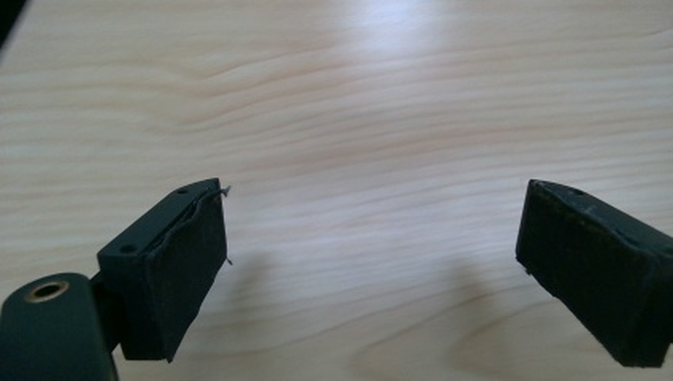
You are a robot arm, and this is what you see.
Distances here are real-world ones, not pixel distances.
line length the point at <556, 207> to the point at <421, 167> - 5.8 cm
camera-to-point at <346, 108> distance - 14.5 cm
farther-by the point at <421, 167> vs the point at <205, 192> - 4.8 cm
